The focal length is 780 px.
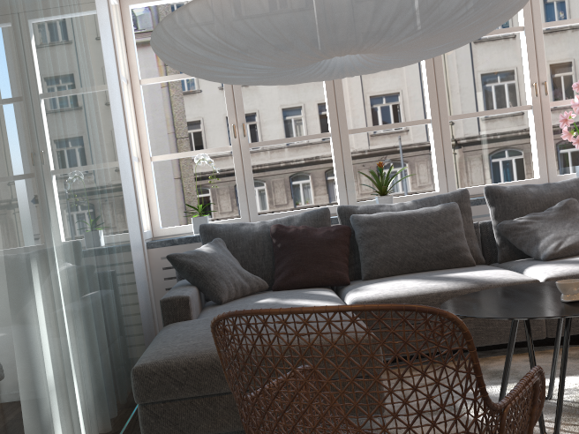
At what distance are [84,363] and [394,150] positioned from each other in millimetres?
56444

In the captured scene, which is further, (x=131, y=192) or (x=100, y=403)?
(x=131, y=192)

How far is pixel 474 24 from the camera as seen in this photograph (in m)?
2.84

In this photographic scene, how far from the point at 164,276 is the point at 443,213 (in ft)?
5.98

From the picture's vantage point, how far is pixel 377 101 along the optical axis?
2318 inches

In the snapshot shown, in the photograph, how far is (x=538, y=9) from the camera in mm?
5501

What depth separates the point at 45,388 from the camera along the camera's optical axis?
7.97 feet

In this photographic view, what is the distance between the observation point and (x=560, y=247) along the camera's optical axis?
14.5 feet

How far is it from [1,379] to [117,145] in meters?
2.62

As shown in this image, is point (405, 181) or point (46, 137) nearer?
point (46, 137)

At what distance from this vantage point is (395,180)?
58519mm

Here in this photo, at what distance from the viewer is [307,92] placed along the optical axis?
6041cm

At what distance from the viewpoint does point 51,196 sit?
2.86 m

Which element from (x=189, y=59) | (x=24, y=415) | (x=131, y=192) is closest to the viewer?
(x=24, y=415)

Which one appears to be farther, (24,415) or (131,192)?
(131,192)

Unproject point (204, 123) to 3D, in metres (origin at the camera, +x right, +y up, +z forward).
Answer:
(-6.81, 7.46, 62.56)

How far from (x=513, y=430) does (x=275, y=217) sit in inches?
144

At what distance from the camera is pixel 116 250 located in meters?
3.99

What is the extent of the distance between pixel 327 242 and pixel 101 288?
1593mm

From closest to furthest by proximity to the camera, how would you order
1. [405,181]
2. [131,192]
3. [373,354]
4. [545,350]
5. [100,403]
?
[373,354] → [100,403] → [545,350] → [131,192] → [405,181]

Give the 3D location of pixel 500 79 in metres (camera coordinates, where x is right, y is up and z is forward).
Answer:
(13.89, 9.03, 53.69)

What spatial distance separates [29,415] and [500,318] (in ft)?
5.10

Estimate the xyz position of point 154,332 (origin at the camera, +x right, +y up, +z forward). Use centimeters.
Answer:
(-86, -73, 489)
